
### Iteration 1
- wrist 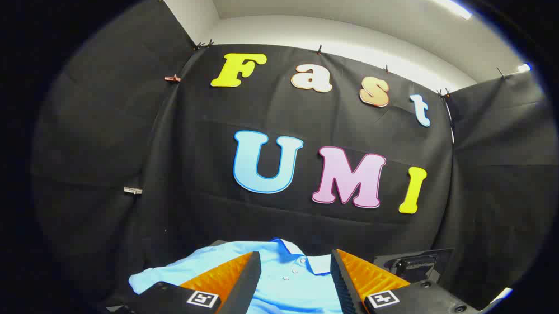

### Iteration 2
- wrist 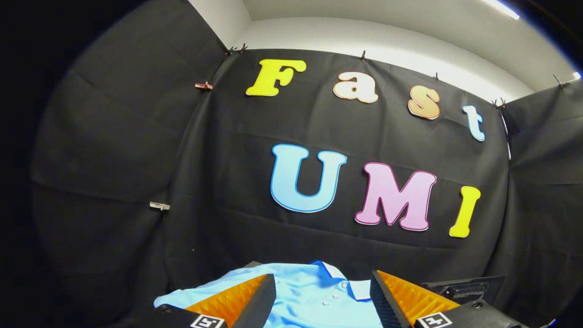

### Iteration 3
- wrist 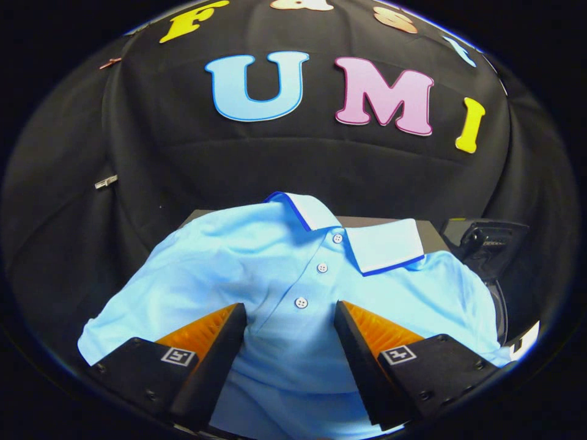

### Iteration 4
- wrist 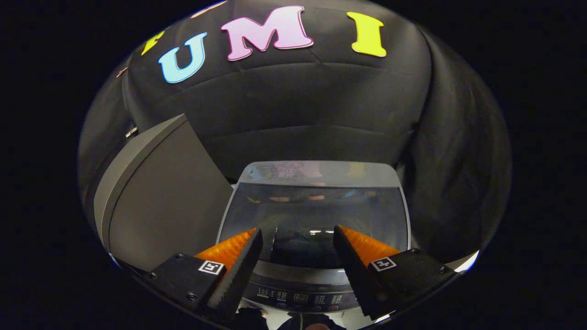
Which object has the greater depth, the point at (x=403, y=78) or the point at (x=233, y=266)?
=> the point at (x=403, y=78)
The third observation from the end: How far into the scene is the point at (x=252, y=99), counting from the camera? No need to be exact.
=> 105 cm
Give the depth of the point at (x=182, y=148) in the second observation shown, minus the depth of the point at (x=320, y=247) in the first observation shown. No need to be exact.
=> 16 cm
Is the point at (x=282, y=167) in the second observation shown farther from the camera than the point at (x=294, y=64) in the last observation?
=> yes
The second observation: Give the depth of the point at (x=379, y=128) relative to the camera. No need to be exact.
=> 91 cm
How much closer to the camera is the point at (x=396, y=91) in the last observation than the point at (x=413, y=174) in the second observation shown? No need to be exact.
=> 47 cm
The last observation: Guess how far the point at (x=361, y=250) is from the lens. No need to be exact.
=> 9 cm
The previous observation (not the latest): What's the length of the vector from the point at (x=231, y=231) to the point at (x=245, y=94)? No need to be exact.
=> 61 cm
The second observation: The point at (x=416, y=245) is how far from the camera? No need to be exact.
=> 72 cm
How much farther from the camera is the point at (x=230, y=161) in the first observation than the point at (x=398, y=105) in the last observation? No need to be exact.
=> 51 cm
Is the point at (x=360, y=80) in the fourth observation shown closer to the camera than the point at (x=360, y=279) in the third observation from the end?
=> yes
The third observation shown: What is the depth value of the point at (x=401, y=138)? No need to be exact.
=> 60 cm
